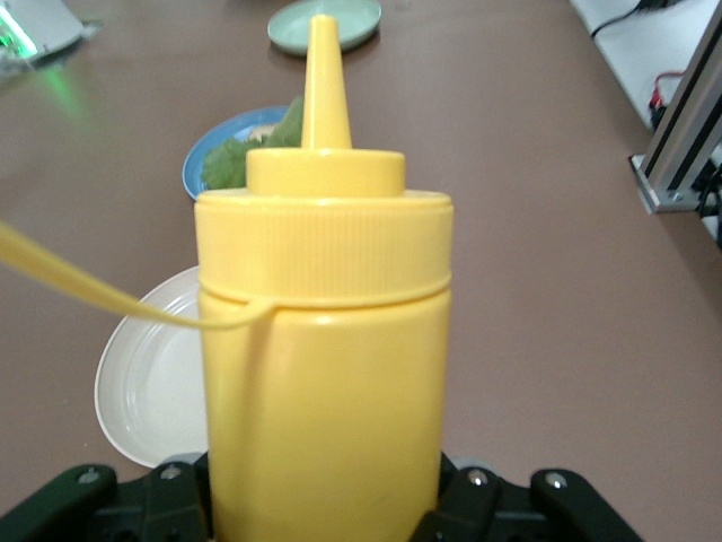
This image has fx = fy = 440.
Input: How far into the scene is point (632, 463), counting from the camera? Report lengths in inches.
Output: around 12 in
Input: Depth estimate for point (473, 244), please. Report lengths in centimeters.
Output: around 44 cm
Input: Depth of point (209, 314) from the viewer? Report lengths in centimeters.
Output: around 8 cm
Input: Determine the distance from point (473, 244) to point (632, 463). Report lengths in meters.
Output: around 0.23 m
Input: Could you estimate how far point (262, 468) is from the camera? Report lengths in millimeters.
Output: around 83 mm
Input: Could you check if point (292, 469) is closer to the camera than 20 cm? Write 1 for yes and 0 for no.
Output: 1
